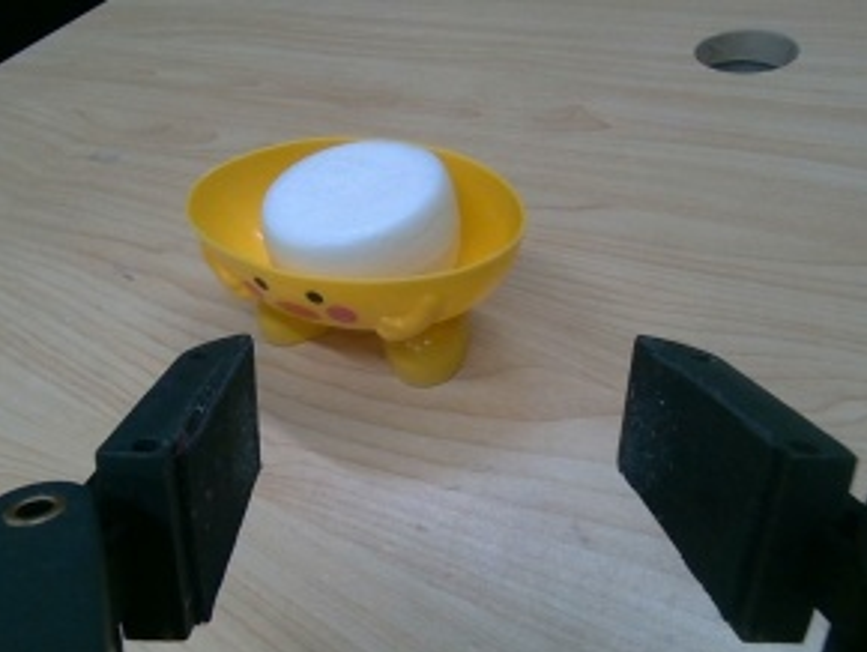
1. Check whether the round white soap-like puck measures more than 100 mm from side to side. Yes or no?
no
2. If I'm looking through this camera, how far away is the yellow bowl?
around 197 mm
